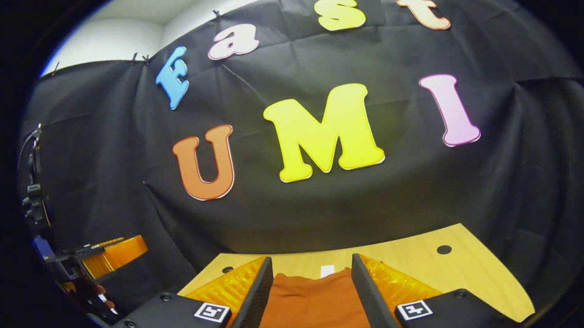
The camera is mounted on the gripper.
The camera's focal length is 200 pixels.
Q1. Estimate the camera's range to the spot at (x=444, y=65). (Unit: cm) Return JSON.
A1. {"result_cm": 49.0}

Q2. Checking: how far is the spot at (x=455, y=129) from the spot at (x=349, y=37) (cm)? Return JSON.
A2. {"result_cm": 52.3}

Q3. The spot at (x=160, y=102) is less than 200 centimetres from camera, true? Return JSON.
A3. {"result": true}

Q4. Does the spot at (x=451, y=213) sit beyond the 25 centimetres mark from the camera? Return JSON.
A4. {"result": true}

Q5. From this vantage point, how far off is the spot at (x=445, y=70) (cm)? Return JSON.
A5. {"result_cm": 49.1}

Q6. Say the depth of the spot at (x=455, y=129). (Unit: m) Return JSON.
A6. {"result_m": 0.489}

